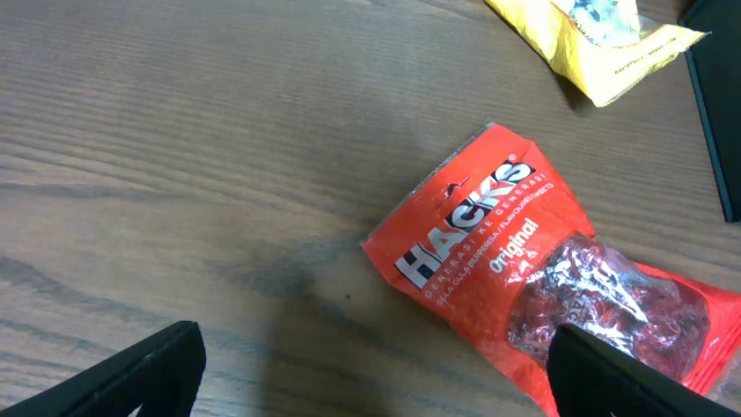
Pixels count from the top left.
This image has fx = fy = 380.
the packet at (484, 247) lateral offset from jaws: Right: 0.053 m
camera depth of the packet at (484, 247): 0.179 m
